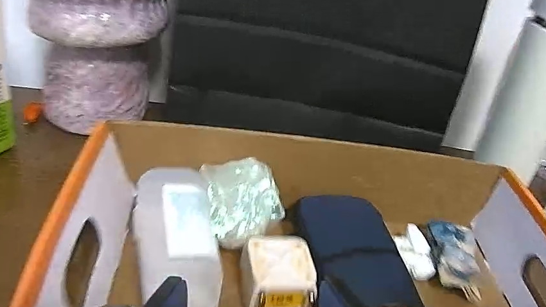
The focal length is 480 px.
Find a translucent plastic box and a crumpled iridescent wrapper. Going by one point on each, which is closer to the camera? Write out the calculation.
Translucent plastic box: pixel (176, 246), depth ≈ 23.6 cm
Crumpled iridescent wrapper: pixel (243, 199), depth ≈ 30.4 cm
Depths: 23.6 < 30.4
Closer to the camera: translucent plastic box
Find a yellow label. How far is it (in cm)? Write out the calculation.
Pixel: (284, 301)
Opposite edges: (263, 304), (306, 304)
Apparent span = 306 - 263 = 43 px
Real span ≈ 2.6 cm
Distance = focal length * real span / apparent span = 480 * 2.6 / 43 = 29.0 cm
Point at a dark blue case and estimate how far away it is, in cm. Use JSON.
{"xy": [356, 246], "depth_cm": 30.0}
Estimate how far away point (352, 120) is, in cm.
41.0
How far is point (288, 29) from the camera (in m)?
0.375
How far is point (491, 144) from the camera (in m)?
0.397
